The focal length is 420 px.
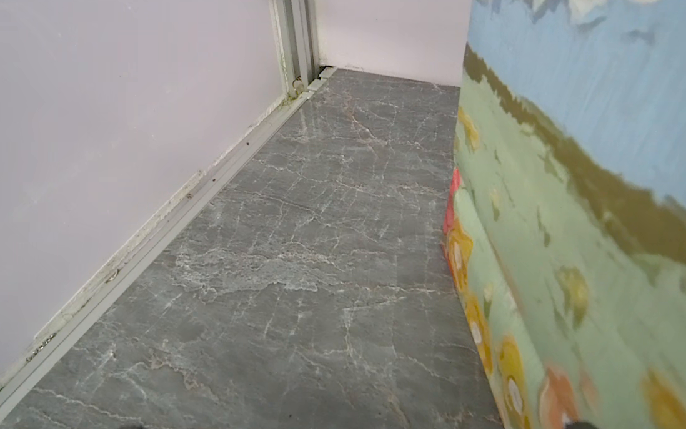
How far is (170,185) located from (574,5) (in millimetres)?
341

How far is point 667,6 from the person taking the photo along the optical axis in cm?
8.2

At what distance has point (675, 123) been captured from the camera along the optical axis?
0.271 feet

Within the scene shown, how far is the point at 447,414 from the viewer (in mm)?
197

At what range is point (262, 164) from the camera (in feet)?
1.133

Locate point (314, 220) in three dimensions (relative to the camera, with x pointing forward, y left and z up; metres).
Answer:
(0.295, 0.020, -0.003)

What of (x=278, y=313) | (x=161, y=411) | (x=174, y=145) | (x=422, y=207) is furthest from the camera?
(x=174, y=145)

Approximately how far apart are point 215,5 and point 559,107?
339mm

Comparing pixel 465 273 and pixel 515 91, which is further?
pixel 465 273

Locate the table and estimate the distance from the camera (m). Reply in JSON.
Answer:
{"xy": [290, 297], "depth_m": 0.251}

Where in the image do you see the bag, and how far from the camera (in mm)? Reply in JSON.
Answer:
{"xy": [679, 167], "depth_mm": 83}

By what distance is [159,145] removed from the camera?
1.163ft

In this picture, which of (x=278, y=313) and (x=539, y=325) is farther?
(x=278, y=313)

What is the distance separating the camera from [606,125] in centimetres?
10.2

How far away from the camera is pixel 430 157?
0.338 m

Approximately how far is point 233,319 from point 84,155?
16.2 centimetres

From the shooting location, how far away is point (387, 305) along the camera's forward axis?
24.2 centimetres

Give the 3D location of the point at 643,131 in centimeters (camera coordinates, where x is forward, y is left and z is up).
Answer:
(9.1, -6.5, 1.7)

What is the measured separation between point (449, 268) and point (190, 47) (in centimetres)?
27.5
